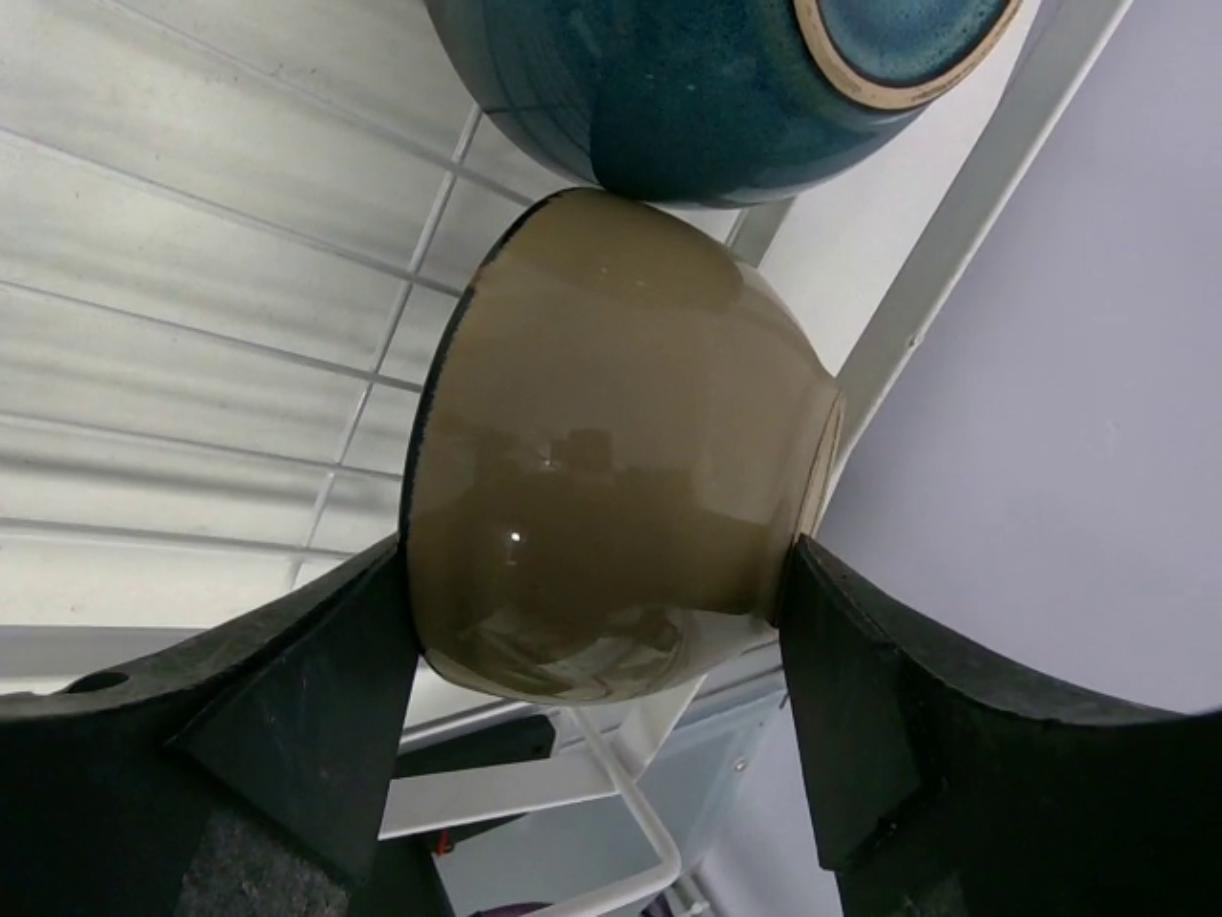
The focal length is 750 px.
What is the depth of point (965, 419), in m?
0.380
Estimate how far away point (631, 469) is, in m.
0.119
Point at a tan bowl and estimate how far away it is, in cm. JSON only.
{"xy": [621, 449], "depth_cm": 11.9}
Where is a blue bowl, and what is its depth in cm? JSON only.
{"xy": [715, 104], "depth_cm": 12.3}
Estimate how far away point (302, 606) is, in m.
0.101
